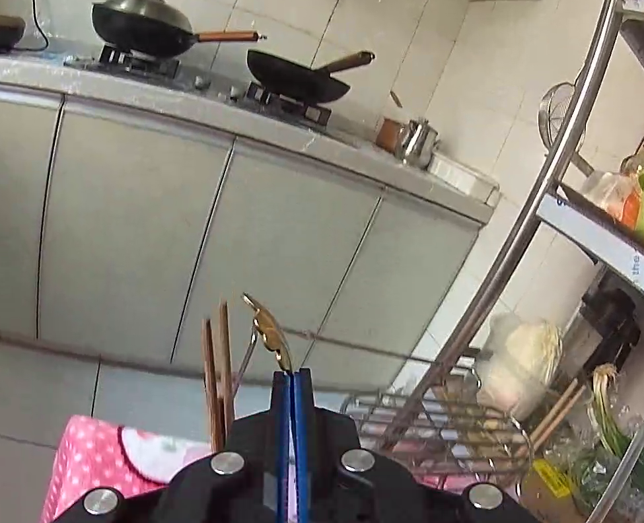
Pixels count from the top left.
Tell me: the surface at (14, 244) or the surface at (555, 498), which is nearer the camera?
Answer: the surface at (555, 498)
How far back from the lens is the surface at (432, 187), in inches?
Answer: 42.1 inches
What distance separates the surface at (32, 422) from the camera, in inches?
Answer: 29.7 inches
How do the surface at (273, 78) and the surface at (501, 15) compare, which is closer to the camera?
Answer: the surface at (273, 78)
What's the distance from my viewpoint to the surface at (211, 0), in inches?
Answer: 44.6 inches
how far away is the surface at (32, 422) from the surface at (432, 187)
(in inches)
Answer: 47.8 inches
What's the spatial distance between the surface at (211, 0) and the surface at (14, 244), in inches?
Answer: 38.9 inches
